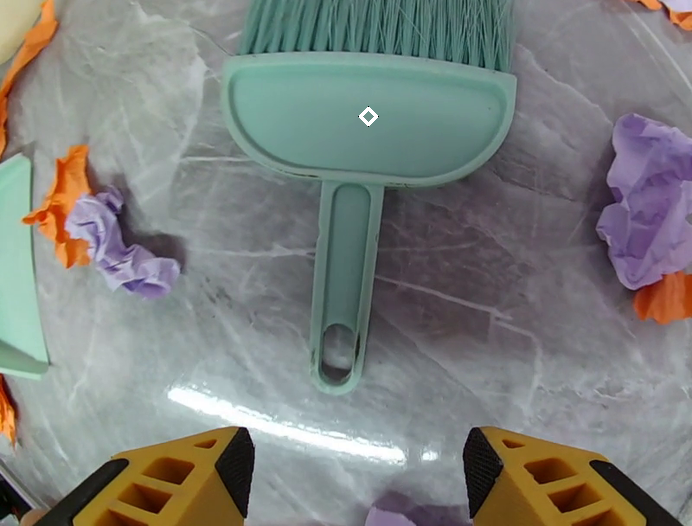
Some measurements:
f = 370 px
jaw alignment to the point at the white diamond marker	right 0.3cm; up 7.4cm
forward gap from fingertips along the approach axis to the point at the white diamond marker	8.9cm
